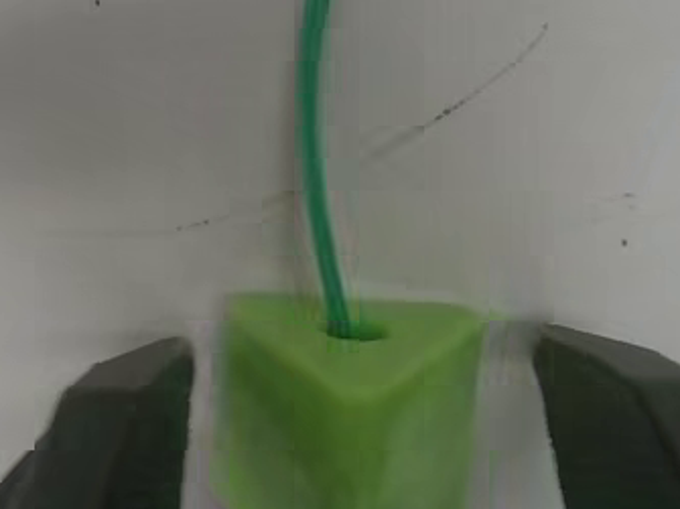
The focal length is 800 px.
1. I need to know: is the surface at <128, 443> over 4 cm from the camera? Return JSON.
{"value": true}
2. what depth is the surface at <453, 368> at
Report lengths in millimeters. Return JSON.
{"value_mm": 88}
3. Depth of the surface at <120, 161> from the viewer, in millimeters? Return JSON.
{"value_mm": 93}
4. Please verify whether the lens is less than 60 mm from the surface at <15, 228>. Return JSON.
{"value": false}
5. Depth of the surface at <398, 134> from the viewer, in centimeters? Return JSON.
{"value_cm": 9}
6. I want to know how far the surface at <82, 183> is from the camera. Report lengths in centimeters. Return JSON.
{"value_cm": 9}
